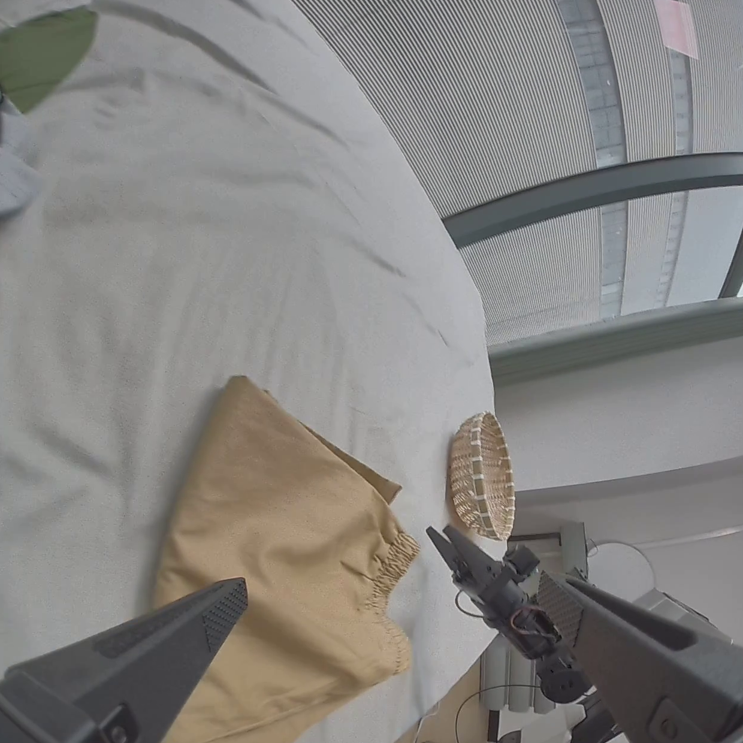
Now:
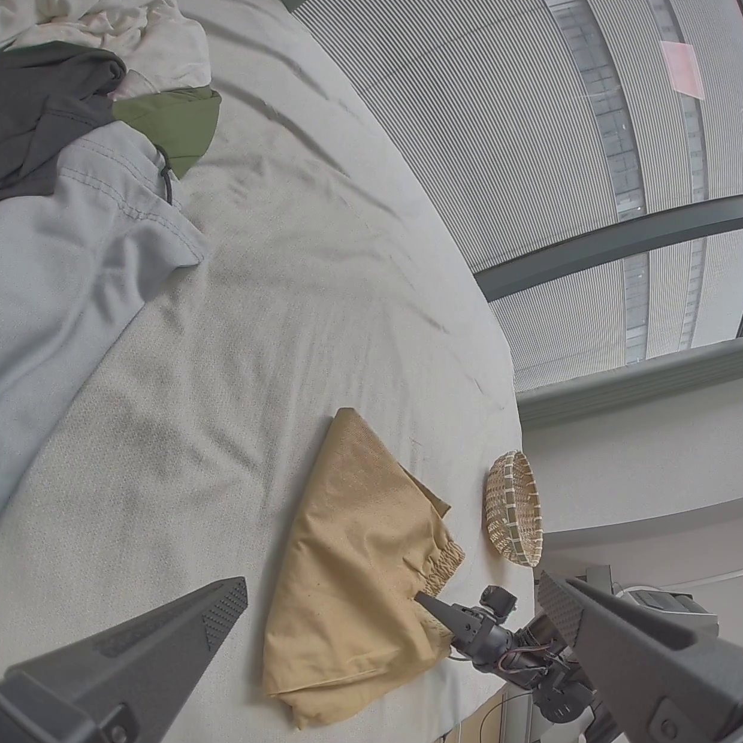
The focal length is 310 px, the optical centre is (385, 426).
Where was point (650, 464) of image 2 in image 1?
[624, 422]
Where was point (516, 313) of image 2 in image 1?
[486, 262]
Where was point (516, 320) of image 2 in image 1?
[487, 270]
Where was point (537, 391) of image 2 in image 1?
[508, 345]
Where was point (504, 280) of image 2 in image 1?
[474, 225]
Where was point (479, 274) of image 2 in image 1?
[448, 219]
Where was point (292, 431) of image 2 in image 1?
[160, 414]
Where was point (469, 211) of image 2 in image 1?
[435, 150]
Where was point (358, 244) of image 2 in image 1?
[279, 168]
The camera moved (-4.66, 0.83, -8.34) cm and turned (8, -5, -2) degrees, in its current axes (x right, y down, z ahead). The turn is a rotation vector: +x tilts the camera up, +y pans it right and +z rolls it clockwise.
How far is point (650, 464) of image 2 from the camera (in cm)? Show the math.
Same point in image 1: (624, 422)
Lens distortion: too large to triangulate
Depth: about 152.7 cm
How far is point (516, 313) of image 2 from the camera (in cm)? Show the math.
Same point in image 1: (486, 262)
Lens distortion: too large to triangulate
Depth: about 143.7 cm
